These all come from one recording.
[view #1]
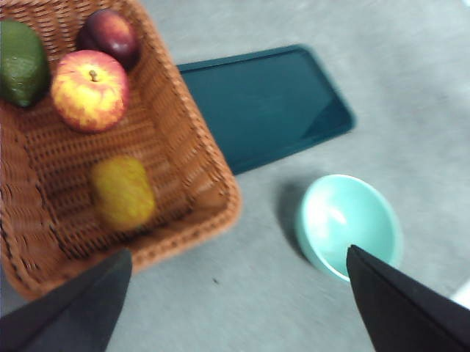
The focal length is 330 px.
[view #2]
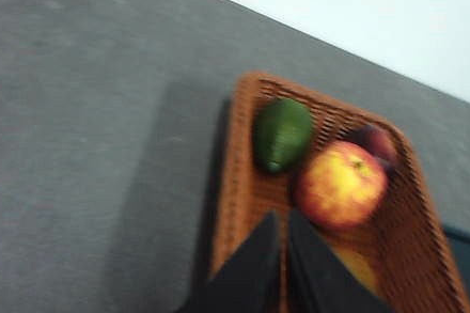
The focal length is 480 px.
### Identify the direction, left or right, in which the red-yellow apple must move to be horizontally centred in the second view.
left

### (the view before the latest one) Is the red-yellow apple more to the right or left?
left

